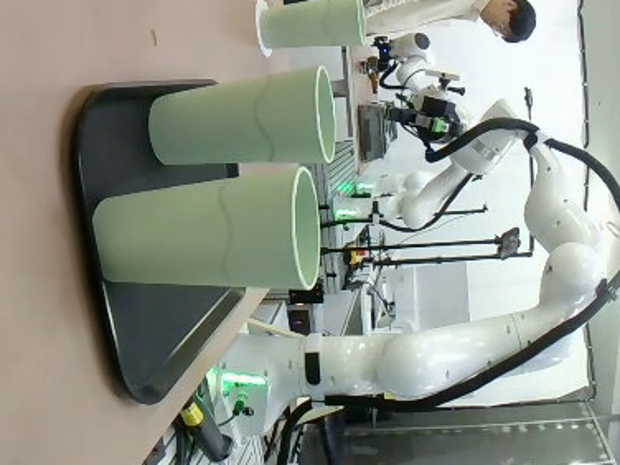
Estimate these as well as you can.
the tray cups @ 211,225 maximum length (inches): 6.5
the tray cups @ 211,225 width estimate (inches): 2.8
